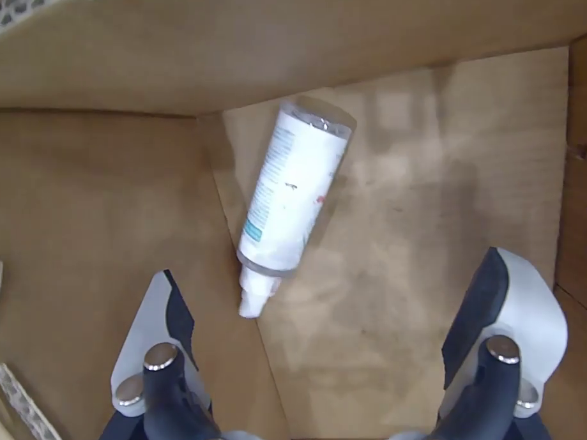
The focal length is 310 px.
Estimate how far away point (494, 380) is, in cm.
6.9
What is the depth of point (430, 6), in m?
0.084
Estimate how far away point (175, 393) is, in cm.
7.2
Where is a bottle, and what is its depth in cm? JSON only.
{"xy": [306, 147], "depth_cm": 16.2}
